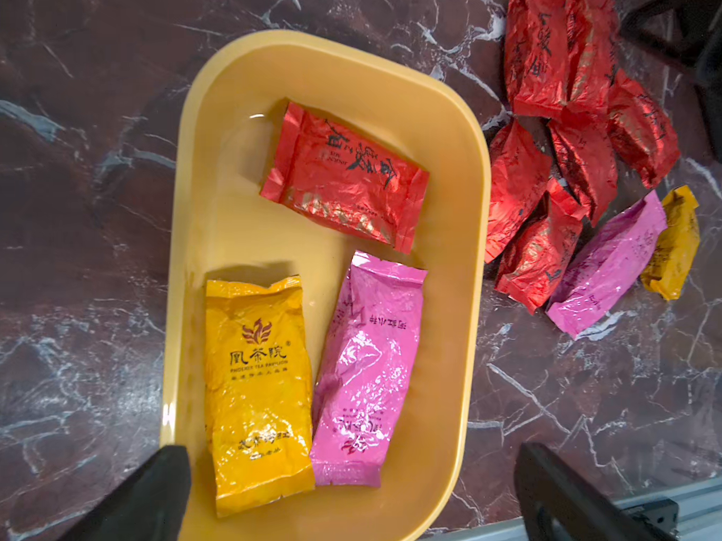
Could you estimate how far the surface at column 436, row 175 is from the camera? Approx. 24.0 cm.
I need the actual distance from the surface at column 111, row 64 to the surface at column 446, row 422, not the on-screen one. Approx. 26.4 cm.
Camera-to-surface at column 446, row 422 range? Approx. 22.4 cm.
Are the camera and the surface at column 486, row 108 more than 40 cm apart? No.
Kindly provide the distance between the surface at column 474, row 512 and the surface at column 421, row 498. Approx. 14.5 cm.
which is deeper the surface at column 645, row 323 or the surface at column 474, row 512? The surface at column 645, row 323.
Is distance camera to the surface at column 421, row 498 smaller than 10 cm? No.
